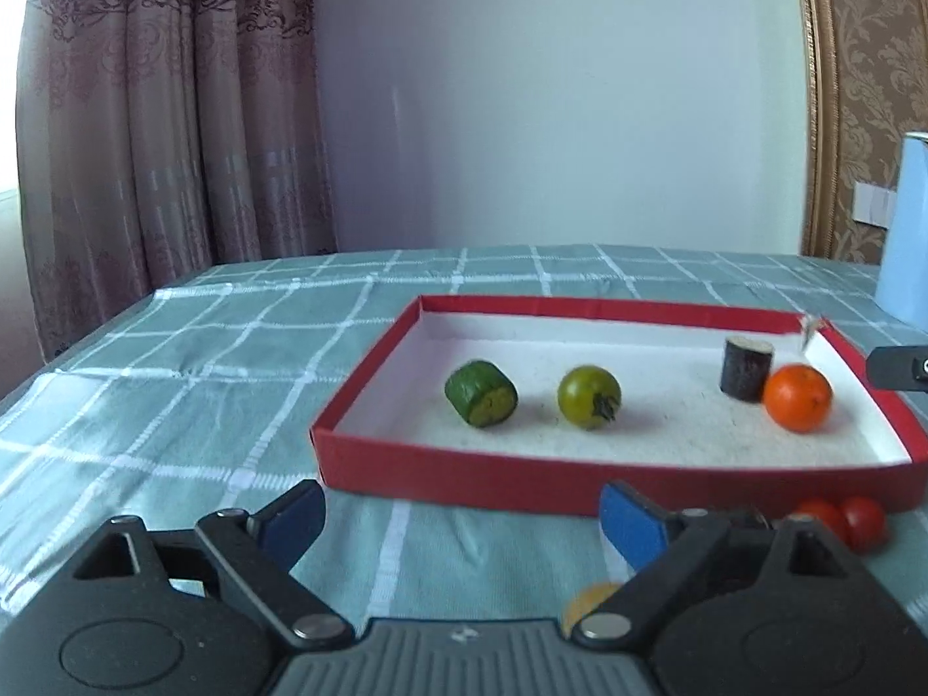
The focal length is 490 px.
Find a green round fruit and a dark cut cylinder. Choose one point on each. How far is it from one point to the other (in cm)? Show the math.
Green round fruit: pixel (588, 396), depth ≈ 24.4 cm
Dark cut cylinder: pixel (746, 368), depth ≈ 26.8 cm
Difference across the image ≈ 11.2 cm
Depth difference = 26.8 - 24.4 = 2.4 cm
Straight-line distance = √(difference across the image² + depth difference²) = √(11.2² + 2.4²) = 11.5 cm
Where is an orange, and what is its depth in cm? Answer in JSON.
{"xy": [797, 396], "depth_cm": 23.1}
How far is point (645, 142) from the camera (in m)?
0.99
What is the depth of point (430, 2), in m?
0.98
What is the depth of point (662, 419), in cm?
26.5
